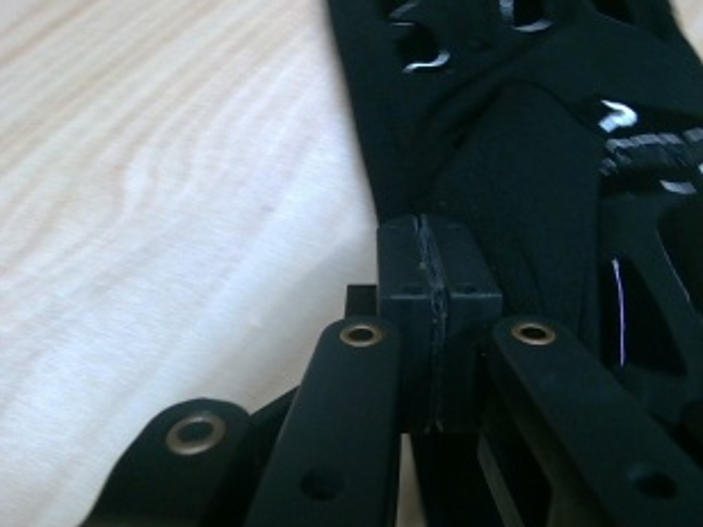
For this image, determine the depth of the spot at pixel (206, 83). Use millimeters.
137 millimeters
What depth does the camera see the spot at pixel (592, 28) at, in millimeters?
147 millimeters
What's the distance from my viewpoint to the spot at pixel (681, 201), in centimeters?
12.6 centimeters
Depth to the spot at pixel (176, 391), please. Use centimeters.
11.3 centimeters
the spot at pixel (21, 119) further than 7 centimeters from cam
yes
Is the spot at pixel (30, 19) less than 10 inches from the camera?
yes
